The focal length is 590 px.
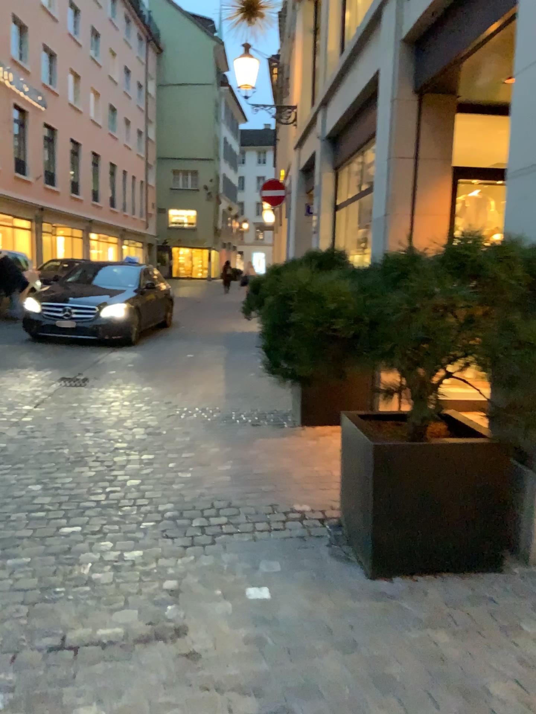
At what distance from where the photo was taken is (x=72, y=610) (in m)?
2.23

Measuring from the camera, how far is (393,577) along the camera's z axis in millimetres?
2500

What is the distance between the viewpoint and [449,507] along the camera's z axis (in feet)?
8.22

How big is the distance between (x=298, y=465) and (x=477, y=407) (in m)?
1.67

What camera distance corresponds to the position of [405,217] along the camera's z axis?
4828 millimetres

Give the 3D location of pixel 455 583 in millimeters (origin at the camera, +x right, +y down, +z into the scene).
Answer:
(785, 976, 2471)

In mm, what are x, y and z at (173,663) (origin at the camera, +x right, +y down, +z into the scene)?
(-307, 1032, 1941)

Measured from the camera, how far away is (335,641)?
81.6 inches

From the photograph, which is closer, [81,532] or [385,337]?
[385,337]

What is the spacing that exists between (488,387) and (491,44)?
2.47m

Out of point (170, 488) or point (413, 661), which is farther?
point (170, 488)

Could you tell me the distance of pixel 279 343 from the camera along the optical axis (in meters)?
2.67

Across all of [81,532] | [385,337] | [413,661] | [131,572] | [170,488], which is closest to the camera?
[413,661]

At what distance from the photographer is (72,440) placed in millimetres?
4406

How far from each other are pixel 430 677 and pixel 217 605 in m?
0.81

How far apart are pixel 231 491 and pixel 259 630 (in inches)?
54.4

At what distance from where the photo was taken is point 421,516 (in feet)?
8.19

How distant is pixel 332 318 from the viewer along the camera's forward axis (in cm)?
230

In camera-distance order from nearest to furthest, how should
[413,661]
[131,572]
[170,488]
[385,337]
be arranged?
[413,661]
[385,337]
[131,572]
[170,488]

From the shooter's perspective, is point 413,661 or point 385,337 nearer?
point 413,661

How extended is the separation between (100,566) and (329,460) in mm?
1890

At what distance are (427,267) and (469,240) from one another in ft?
0.80

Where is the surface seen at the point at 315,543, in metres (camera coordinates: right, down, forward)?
(0.23, 0.93, 2.84)
